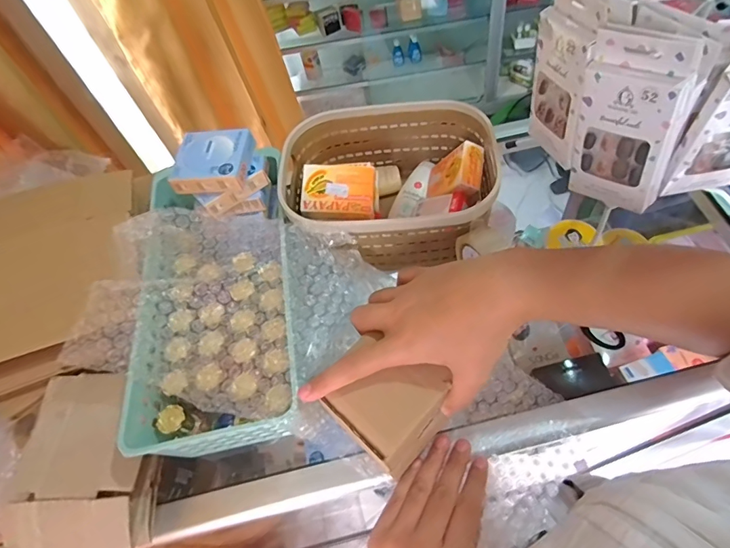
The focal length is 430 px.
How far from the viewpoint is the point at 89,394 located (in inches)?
15.99

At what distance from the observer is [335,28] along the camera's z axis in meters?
1.69

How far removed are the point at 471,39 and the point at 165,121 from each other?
1.57m

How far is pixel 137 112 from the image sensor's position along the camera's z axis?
0.97m

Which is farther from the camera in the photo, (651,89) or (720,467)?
(651,89)

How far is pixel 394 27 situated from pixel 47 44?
134.1cm

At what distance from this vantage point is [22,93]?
531 millimetres

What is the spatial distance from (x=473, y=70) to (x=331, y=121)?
5.567 ft

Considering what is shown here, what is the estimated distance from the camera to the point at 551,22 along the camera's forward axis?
344mm

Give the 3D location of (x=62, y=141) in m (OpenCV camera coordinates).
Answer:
(-0.370, -0.164, 0.578)

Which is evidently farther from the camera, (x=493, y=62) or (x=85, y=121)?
(x=493, y=62)

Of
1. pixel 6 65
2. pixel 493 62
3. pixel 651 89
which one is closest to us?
pixel 651 89

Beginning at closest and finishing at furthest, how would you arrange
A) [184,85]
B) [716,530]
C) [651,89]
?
1. [716,530]
2. [651,89]
3. [184,85]

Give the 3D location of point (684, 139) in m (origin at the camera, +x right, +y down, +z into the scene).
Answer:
(0.258, -0.108, 0.325)

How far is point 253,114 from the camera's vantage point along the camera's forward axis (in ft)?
4.07

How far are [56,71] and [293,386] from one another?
2.048 feet

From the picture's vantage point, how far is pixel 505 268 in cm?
28.6

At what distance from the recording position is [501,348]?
0.959 feet

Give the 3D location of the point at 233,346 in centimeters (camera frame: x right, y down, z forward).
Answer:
(-10.8, 6.1, 37.7)

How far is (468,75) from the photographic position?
1.94 m

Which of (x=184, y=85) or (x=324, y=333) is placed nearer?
(x=324, y=333)

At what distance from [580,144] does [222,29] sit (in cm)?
101.9

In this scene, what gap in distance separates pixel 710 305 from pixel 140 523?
0.47 metres
